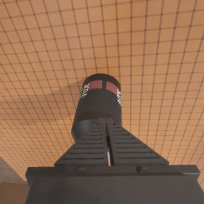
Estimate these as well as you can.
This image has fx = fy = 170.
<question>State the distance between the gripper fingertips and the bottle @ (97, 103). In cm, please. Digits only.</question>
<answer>4</answer>
